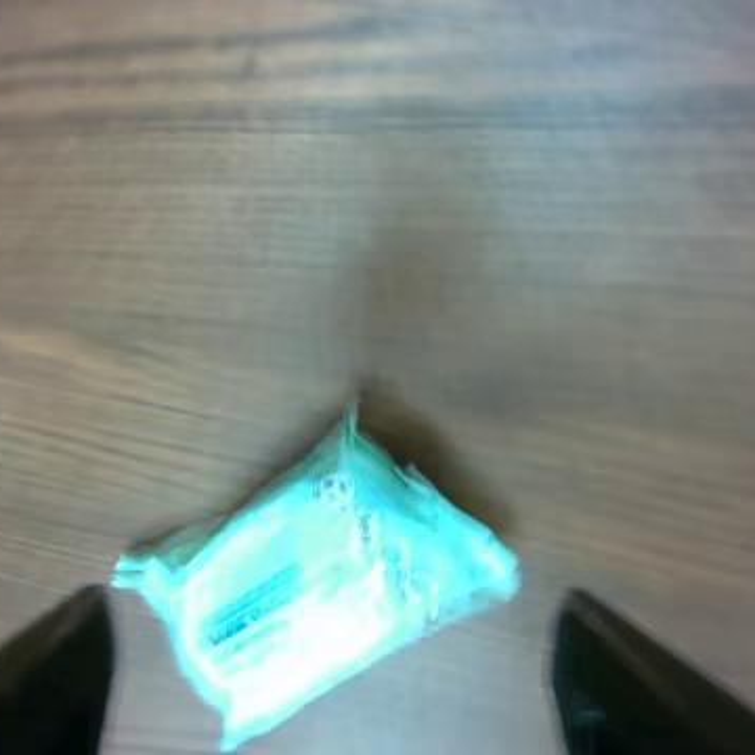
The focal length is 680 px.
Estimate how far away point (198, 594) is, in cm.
23.8
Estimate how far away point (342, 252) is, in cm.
22.9
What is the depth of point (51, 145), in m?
0.234
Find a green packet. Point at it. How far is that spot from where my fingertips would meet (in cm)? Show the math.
Where the fingertips would meet: at (330, 624), depth ≈ 9.5 cm
Green packet: at (298, 586), depth ≈ 22.6 cm
Forward = object depth − fingertip depth = 22.6 − 9.5 = 13.1 cm
Right of the fingertips ≈ -1.1 cm
Down from the fingertips ≈ 3.6 cm
Straight-line distance = √(forward² + right² + down²) = √(13.1² + (-1.1)² + 3.6²) = 13.6 cm
